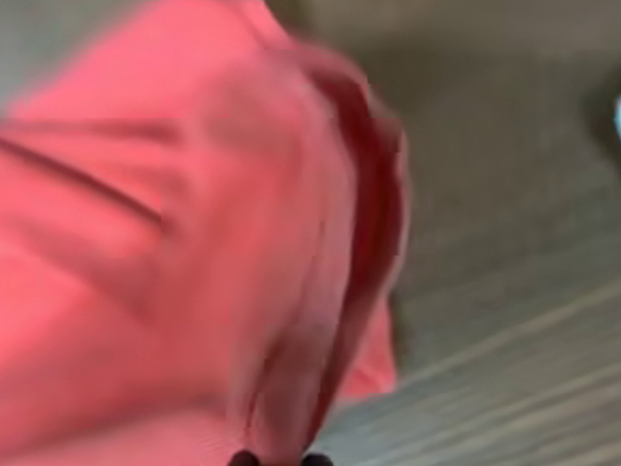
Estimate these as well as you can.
i need the depth for point (x=512, y=164)
Use cm. A rough figure will do.
Answer:
25
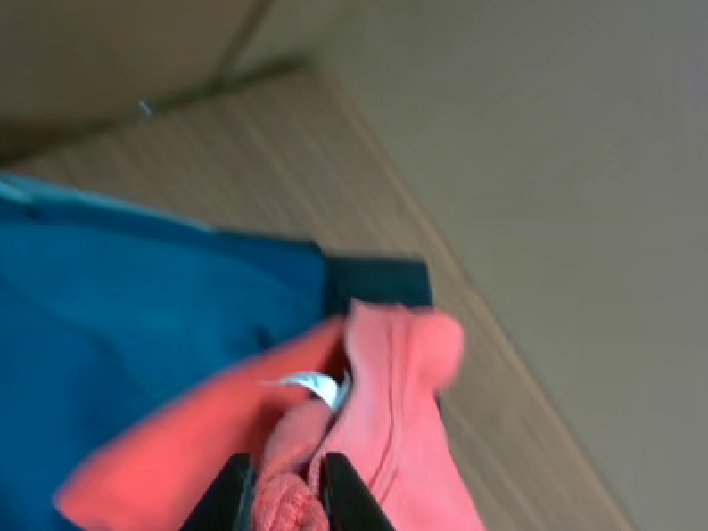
i need the depth for point (x=131, y=296)
Use cm. A rough figure will do.
Answer:
21
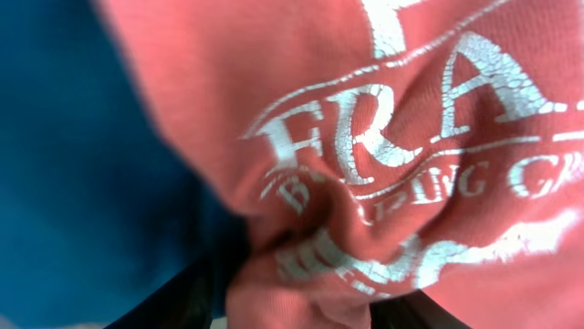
i need the depth for point (x=158, y=292)
Use cm. A rough figure will do.
Answer:
7
